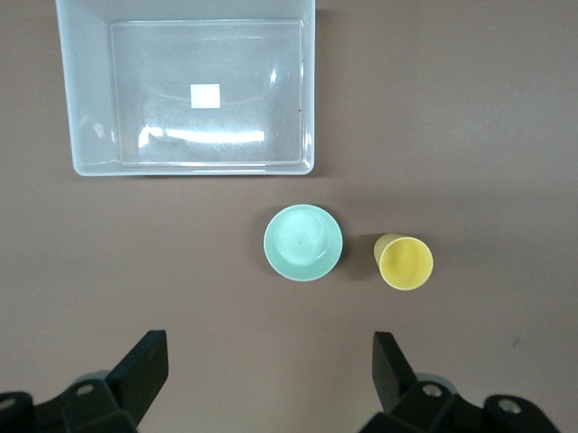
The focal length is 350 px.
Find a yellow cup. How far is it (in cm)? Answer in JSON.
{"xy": [405, 262], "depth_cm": 53.8}
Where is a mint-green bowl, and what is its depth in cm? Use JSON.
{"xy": [302, 242], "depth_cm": 57.3}
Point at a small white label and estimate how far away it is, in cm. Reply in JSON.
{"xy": [206, 95], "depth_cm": 53.9}
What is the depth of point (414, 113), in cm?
54.1
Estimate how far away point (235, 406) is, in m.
0.622
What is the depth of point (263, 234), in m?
0.573
